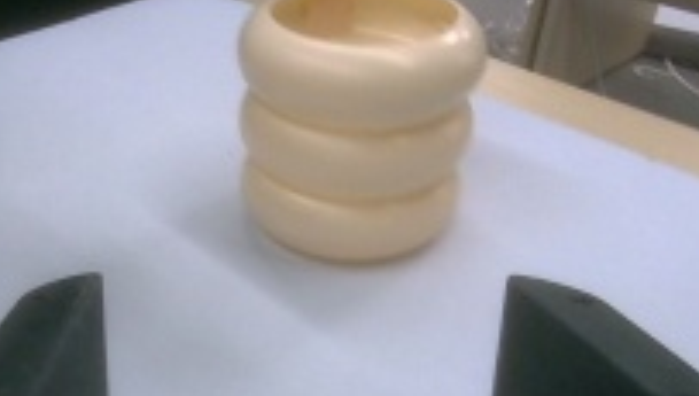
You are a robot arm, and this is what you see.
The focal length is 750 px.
Guess how far the spot at pixel (587,70) is from the lens. Answer: Roughly 2.126 meters.
Which of the spot at pixel (604,101) and the spot at pixel (149,280) is at the front, depth-wise? Answer: The closer one is the spot at pixel (149,280).
the depth at the spot at pixel (43,146)? Answer: Around 0.411 meters.
The spot at pixel (569,8) is further than the spot at pixel (421,377) by how much? Answer: by 1.591 meters
How far does the camera sit from the spot at pixel (53,180)? Answer: Roughly 0.380 meters.
